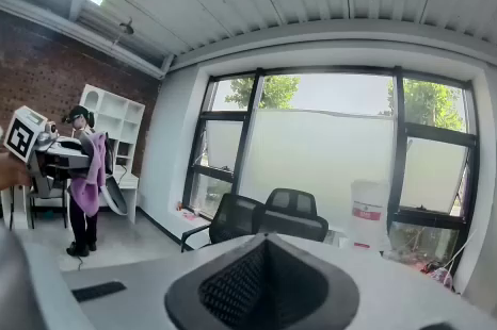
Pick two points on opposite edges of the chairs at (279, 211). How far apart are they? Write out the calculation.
True span ~ 44.7 cm
Opposite edges: (257, 208), (322, 217)
Span in pixels = sqrt((322 - 257)**2 + (217 - 208)**2) = 66 px
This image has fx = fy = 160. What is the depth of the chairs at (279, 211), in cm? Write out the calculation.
Distance from the camera = focal length * true span / span in pixels = 160 * 44.7 / 66 = 108.4 cm
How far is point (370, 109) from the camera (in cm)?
150.9
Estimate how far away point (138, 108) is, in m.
2.181
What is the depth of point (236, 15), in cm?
148.0
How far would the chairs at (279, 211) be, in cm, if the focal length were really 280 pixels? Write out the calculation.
Distance from the camera = focal length * true span / span in pixels = 280 * 44.7 / 66 = 189.6 cm
